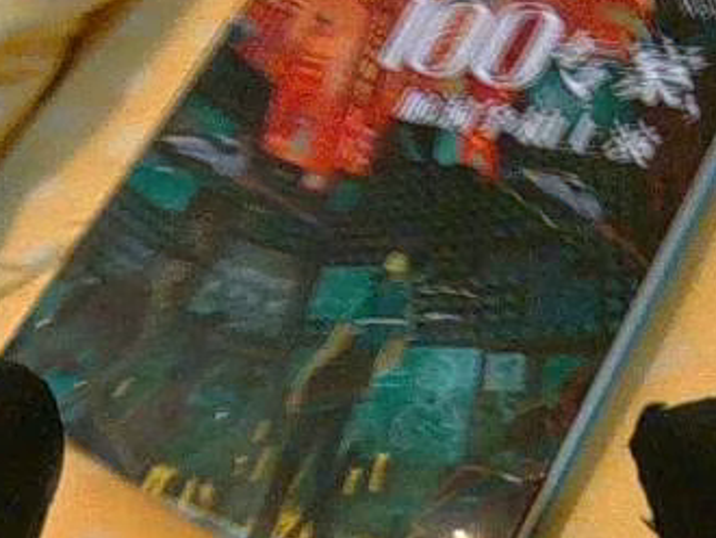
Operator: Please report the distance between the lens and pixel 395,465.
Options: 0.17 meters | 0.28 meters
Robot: 0.17 meters
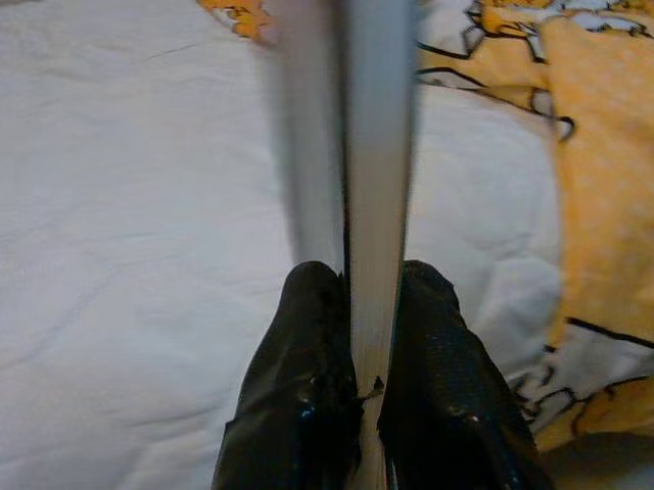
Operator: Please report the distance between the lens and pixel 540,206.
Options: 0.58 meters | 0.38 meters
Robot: 0.38 meters
